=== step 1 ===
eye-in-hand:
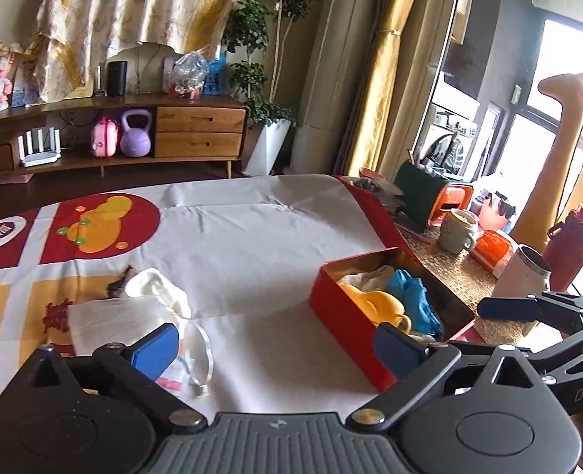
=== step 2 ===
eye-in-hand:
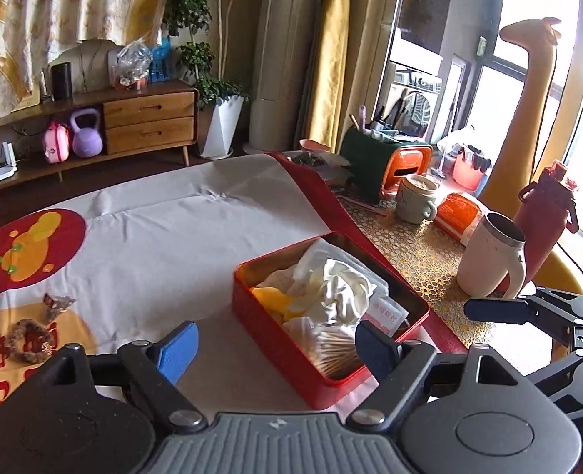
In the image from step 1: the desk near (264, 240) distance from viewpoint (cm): 51.6
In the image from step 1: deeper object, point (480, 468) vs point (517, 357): point (517, 357)
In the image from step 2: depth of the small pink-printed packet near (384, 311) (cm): 32.8
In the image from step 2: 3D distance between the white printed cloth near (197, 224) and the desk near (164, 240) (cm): 6.6
